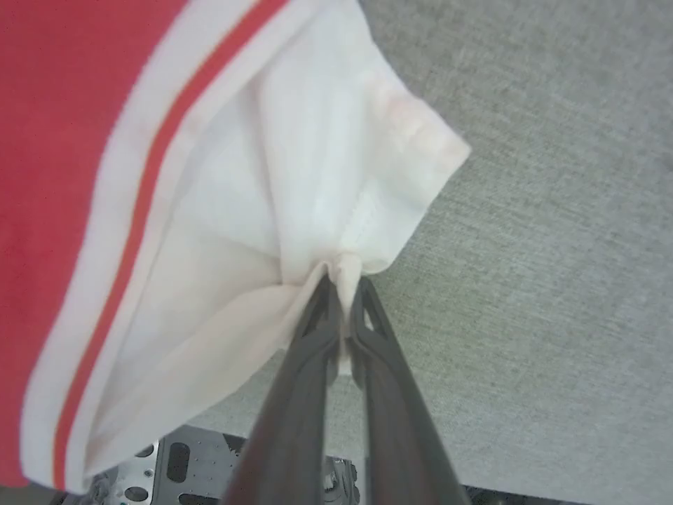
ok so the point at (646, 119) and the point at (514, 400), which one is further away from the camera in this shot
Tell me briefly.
The point at (514, 400), I'd say.
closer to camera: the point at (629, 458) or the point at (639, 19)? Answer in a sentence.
The closer one is the point at (639, 19).
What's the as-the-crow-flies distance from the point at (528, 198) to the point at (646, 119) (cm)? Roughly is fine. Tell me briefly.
Approximately 3cm.
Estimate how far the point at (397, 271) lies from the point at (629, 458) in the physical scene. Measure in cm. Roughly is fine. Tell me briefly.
~13cm
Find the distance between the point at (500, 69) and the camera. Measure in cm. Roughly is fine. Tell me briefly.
Around 8cm.
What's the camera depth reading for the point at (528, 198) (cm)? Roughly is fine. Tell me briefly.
Close to 9cm.
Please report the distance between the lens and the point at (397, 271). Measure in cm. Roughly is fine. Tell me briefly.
About 10cm from the camera.
